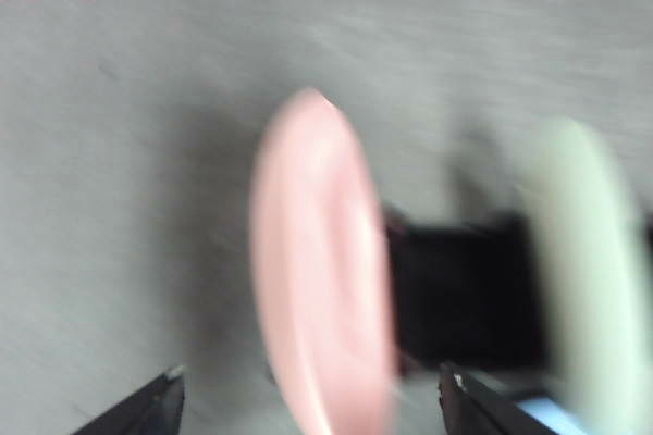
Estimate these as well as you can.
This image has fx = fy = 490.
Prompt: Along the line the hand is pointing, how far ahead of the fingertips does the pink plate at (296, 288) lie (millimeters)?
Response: About 81 millimetres.

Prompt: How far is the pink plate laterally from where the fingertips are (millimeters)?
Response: Left by 8 millimetres.

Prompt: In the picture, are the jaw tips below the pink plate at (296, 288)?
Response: Yes.

